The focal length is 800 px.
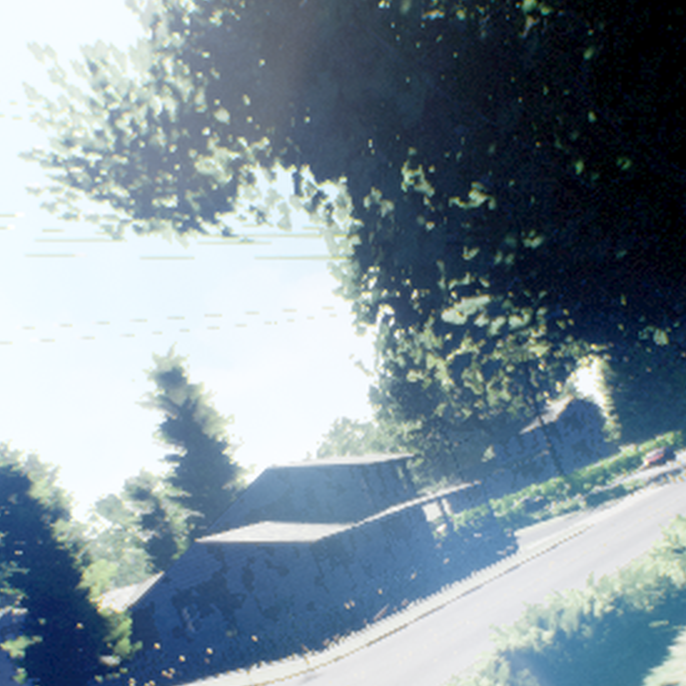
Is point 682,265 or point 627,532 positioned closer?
point 682,265

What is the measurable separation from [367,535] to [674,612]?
34040 millimetres

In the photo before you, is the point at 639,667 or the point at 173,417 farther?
the point at 173,417

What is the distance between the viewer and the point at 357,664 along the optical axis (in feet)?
77.9

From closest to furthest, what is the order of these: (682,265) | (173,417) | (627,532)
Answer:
(682,265) < (627,532) < (173,417)

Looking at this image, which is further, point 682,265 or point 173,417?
point 173,417

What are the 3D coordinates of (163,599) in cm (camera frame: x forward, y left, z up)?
(4368, 1020, -1458)

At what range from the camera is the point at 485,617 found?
23.9 meters

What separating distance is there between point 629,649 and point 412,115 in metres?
10.4

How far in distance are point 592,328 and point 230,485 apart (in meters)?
64.5

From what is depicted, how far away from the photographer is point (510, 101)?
368 inches

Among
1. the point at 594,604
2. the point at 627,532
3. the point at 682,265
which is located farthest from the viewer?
the point at 627,532

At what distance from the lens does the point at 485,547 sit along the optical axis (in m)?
39.1

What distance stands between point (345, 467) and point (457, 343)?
3519cm

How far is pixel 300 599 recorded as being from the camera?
132 ft

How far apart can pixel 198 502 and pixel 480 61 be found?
6443 centimetres

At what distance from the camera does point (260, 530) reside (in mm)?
45065

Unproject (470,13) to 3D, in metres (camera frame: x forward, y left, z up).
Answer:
(10.25, -1.50, 3.65)

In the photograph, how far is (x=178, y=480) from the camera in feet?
230

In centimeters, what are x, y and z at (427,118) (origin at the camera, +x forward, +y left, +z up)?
(1069, -108, 264)

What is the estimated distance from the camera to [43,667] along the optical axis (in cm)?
4227

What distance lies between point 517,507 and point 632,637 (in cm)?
4765

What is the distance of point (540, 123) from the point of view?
1095 cm
